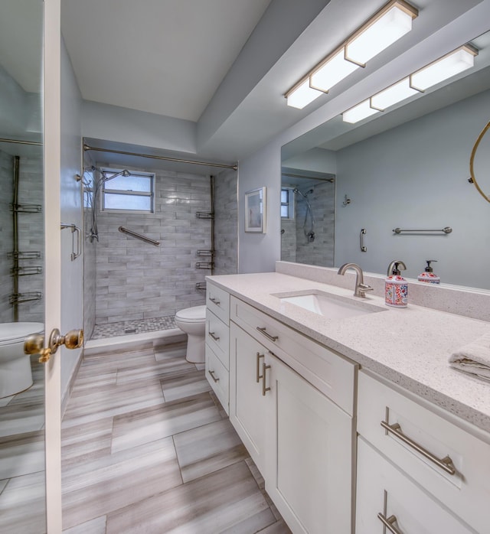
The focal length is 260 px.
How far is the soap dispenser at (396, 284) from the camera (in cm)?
113.0
